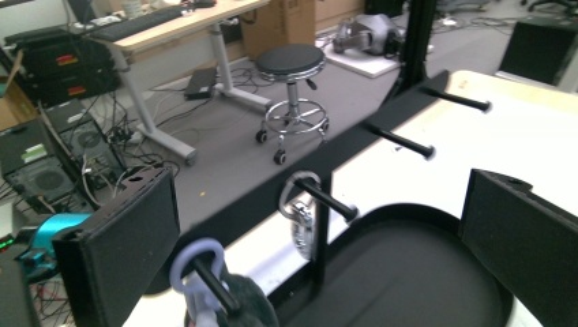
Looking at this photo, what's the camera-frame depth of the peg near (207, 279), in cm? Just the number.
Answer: 12.2
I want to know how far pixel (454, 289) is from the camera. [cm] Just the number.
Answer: 28.8
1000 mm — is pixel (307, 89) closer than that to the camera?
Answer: No
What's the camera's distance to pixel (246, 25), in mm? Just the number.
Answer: 2226
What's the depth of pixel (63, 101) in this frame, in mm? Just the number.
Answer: 2136
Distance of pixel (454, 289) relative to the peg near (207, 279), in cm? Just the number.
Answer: 26.7
